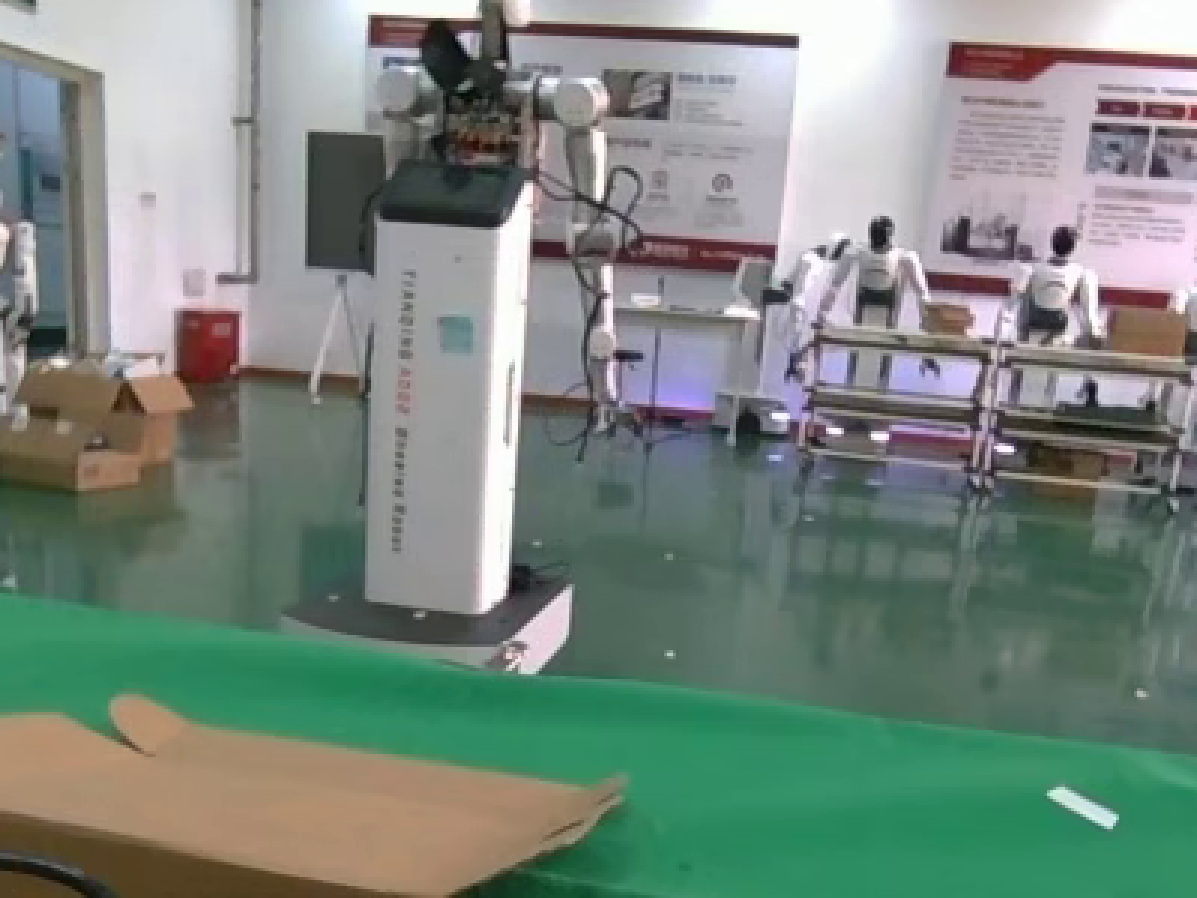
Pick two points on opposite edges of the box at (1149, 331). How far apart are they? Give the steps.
Actual size ≈ 33.8 cm
Endpoints: (1112, 328), (1183, 335)
Size in the image = √((1183 - 1112)² + (335 - 328)²) = 71 px
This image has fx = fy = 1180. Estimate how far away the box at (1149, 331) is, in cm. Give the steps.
Depth = focal length × actual size / size in the image = 1180 × 33.8 / 71 = 561.7 cm
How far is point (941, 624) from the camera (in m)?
3.848
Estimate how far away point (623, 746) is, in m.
0.705
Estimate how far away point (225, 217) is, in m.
6.903
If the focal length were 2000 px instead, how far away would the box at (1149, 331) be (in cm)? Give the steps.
Depth = focal length × actual size / size in the image = 2000 × 33.8 / 71 = 952.1 cm
